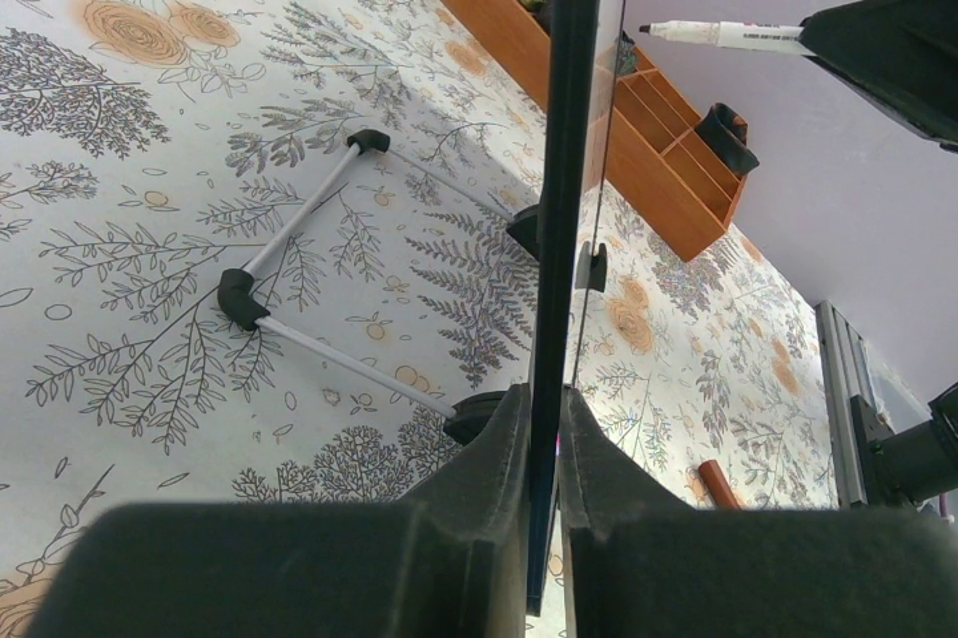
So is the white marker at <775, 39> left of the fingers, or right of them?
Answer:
right
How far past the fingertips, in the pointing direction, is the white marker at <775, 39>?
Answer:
172 millimetres
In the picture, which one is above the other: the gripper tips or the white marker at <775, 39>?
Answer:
the white marker at <775, 39>
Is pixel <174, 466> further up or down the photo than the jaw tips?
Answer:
down
